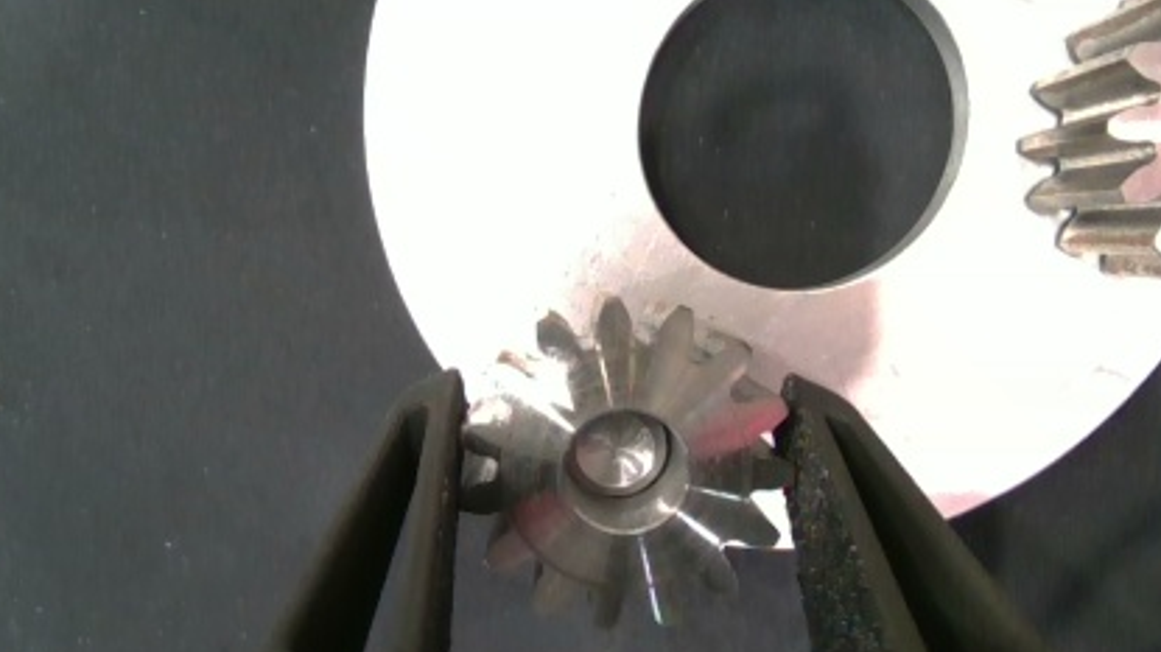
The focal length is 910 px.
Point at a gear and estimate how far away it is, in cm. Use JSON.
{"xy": [619, 463], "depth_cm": 11.2}
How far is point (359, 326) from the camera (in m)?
0.16
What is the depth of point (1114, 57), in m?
0.11
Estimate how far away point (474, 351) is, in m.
0.15
